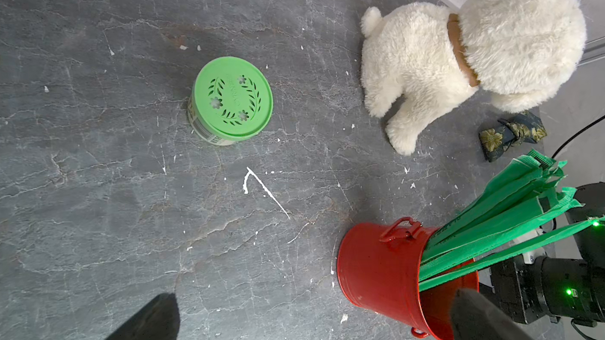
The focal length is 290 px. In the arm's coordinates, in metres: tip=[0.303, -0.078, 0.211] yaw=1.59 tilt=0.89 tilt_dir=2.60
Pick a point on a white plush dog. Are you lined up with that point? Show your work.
White plush dog: at (515, 39)
Spot straight below the gripper: (196, 259)
Gap right in the image ≈ 0.241 m
Gap up in the image ≈ 0.189 m
Image right, in the arm's axes = (cos(yaw), sin(yaw)) = (cos(1.59), sin(1.59)) = (-0.019, 1.000)
Image up, in the arm's axes = (-sin(yaw), cos(yaw)) = (-1.000, -0.019)
Move = gap right * image right + gap up * image up = 0.241 * (-0.019, 1.000) + 0.189 * (-1.000, -0.019) = (-0.194, 0.237) m
Target = tip + move = (0.303, -0.078) + (-0.194, 0.237) = (0.109, 0.159) m
Distance to move = sqrt((-0.194)^2 + 0.237^2) = 0.306 m
Lined up (within 0.02 m)? 0.306 >= 0.02, so no
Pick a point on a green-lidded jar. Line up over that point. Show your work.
Green-lidded jar: at (232, 102)
Spot straight below the gripper: (196, 259)
Gap right in the image ≈ 0.006 m
Gap up in the image ≈ 0.121 m
Image right, in the arm's axes = (cos(yaw), sin(yaw)) = (cos(1.59), sin(1.59)) = (-0.019, 1.000)
Image up, in the arm's axes = (-sin(yaw), cos(yaw)) = (-1.000, -0.019)
Move = gap right * image right + gap up * image up = 0.006 * (-0.019, 1.000) + 0.121 * (-1.000, -0.019) = (-0.121, 0.004) m
Target = tip + move = (0.303, -0.078) + (-0.121, 0.004) = (0.182, -0.074) m
Distance to move = sqrt((-0.121)^2 + 0.004^2) = 0.121 m
Lined up to begin with (within 0.02 m)? 0.121 >= 0.02, so no
